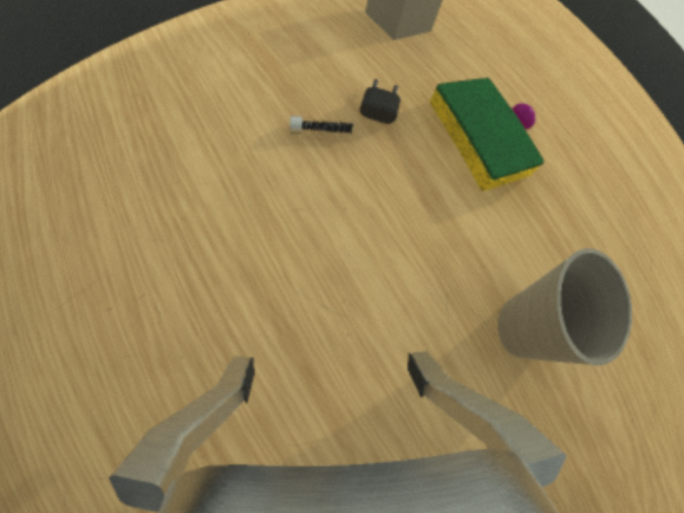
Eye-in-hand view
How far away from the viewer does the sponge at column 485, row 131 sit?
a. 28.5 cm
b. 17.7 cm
a
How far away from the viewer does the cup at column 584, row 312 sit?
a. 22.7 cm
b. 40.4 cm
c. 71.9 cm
a
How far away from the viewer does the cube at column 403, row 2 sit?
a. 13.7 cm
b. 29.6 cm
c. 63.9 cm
b
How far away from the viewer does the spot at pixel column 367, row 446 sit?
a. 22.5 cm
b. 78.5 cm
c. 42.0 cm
a
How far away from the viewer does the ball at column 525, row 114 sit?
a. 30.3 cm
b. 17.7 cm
a
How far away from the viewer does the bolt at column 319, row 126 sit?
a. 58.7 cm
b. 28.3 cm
b
